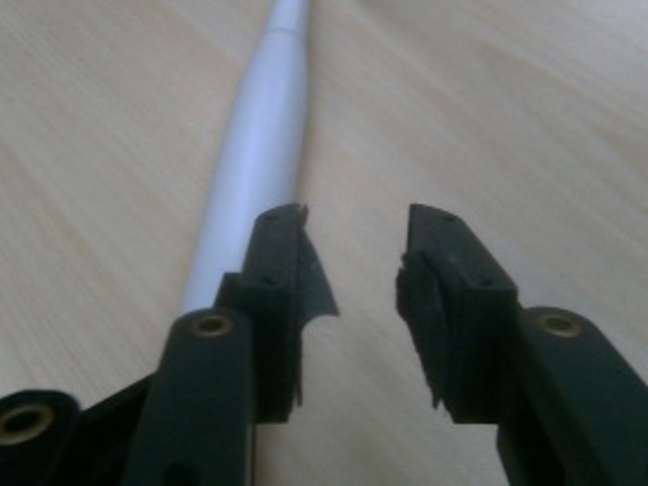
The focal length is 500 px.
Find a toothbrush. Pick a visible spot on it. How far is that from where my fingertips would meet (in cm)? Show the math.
Where the fingertips would meet: at (347, 239), depth ≈ 11.2 cm
Toothbrush: at (257, 173), depth ≈ 15.1 cm
Ahead = object depth - fingertip depth = 15.1 - 11.2 = 3.9 cm
Right of the fingertips ≈ -2.4 cm
Down from the fingertips ≈ -1.8 cm
Straight-line distance = √(ahead² + right² + down²) = √(3.9² + (-2.4)² + (-1.8)²) = 4.9 cm
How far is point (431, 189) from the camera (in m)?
0.160
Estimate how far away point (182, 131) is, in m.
0.175
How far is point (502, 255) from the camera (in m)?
0.150
